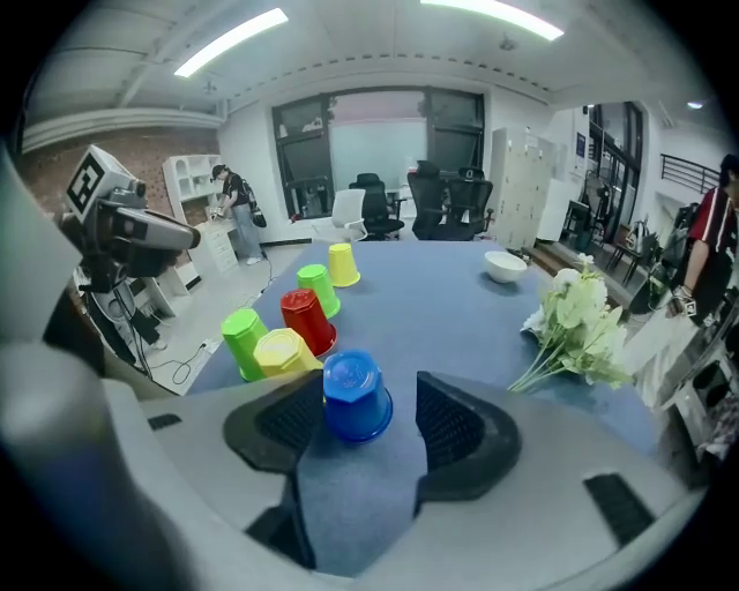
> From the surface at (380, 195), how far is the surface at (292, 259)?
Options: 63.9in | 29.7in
63.9in
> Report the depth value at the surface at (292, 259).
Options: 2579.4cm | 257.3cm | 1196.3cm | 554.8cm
257.3cm
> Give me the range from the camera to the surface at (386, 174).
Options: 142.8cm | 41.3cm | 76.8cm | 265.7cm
265.7cm
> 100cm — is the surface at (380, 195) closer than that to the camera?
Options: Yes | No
No
